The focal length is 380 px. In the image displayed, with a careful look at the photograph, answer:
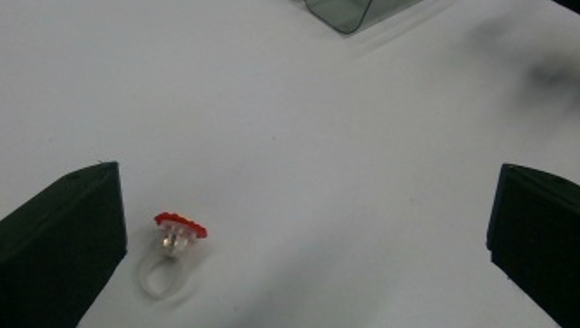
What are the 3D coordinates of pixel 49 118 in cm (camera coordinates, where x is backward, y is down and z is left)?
(-19.9, -2.5, 13.3)

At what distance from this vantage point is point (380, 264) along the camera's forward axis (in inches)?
7.93

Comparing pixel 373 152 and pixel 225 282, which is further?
pixel 373 152

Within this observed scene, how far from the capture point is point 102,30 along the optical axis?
25.0cm

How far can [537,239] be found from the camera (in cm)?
7.9

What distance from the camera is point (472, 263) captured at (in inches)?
8.57

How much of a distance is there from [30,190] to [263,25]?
209 mm

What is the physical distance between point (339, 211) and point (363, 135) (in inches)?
2.62

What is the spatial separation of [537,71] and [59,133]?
0.420 meters

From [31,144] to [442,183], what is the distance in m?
0.243

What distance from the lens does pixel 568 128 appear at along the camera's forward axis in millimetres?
329

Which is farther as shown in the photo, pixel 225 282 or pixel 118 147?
pixel 118 147

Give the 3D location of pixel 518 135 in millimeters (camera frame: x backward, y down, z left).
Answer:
(-304, -23, -182)

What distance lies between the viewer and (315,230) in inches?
8.00

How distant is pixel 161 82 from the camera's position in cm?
23.7

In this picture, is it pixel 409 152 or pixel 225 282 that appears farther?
pixel 409 152

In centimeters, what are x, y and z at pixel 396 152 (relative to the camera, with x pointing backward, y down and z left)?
(-25.5, -0.8, -7.1)

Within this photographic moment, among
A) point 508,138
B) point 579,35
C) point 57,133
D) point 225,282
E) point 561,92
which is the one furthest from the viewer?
point 579,35

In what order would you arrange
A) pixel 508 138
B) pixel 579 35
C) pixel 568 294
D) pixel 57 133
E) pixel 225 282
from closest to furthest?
1. pixel 568 294
2. pixel 225 282
3. pixel 57 133
4. pixel 508 138
5. pixel 579 35

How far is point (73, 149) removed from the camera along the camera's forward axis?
0.192 metres

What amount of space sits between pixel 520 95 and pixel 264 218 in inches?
10.94

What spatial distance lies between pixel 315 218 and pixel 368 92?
12.5 centimetres

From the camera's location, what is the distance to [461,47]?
0.368 metres
